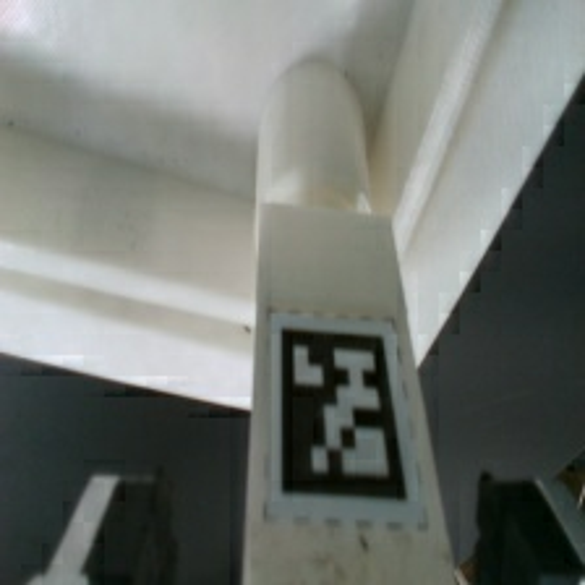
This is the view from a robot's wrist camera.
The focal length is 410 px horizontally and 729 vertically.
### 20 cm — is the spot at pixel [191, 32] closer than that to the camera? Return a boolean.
True

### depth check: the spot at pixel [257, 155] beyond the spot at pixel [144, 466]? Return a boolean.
False

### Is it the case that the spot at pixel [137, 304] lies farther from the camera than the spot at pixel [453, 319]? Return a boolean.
False

